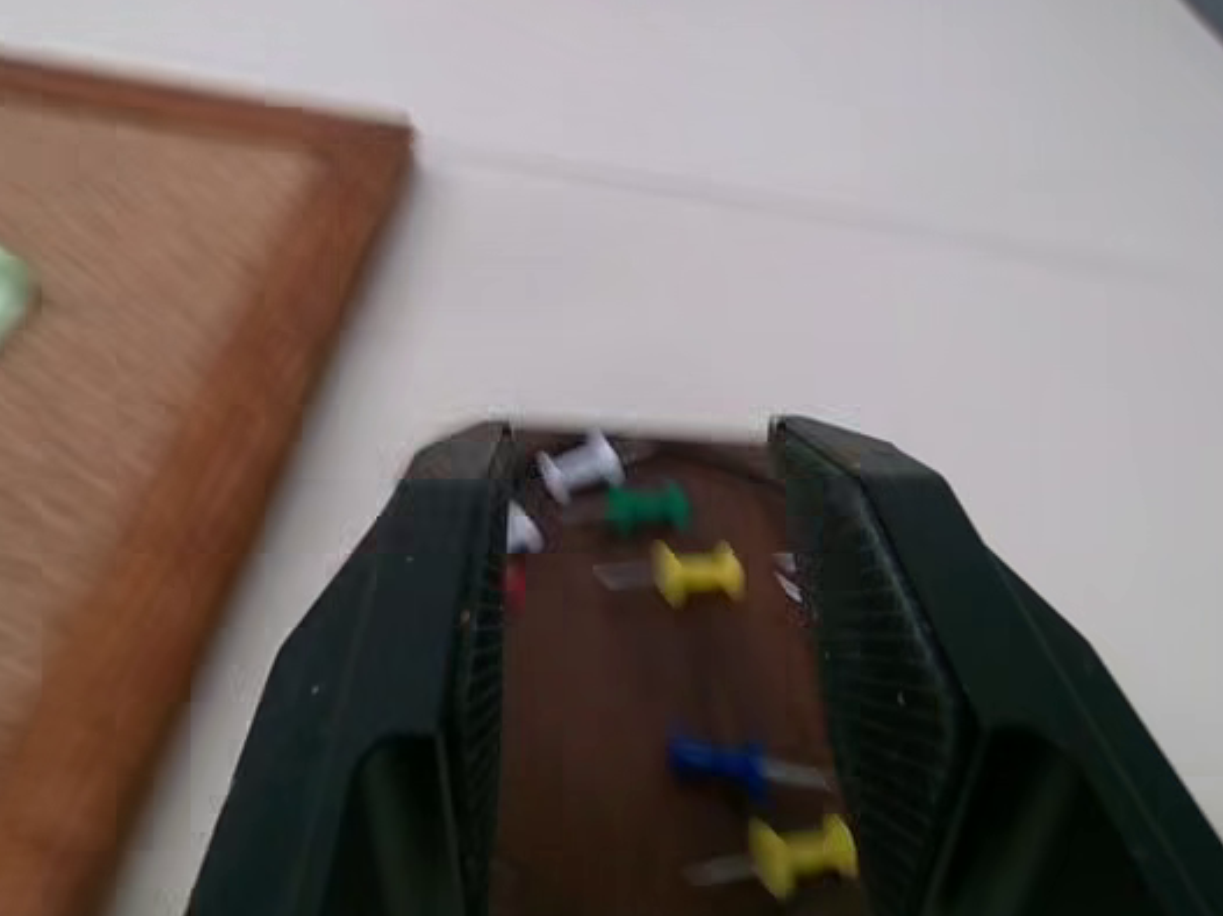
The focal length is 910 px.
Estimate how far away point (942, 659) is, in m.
0.06
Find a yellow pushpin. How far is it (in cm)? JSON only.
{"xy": [680, 575], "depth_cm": 14.9}
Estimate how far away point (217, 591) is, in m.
0.14
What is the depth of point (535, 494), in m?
0.16
